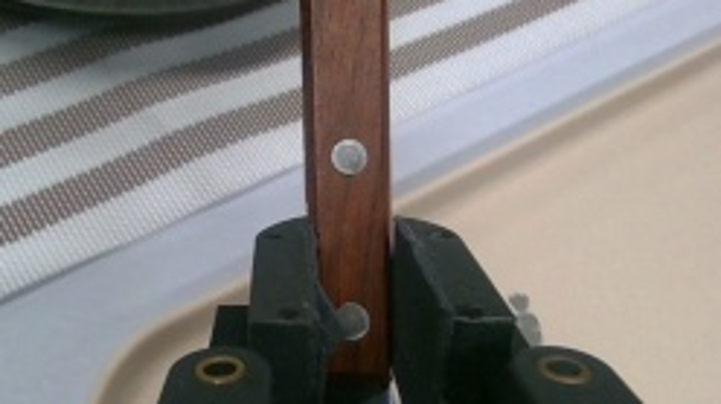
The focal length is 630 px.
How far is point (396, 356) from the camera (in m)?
0.10
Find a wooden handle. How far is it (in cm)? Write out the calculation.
Pixel: (341, 91)
Endpoints: (306, 148), (387, 147)
Size in the image = √((387 − 306)² + (148 − 147)²) = 81 px
Physical size ≈ 1.3 cm
Depth = focal length × physical size / size in the image = 630 × 1.3 / 81 = 10.1 cm
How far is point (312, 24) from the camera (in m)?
0.10
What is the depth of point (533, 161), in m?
0.21
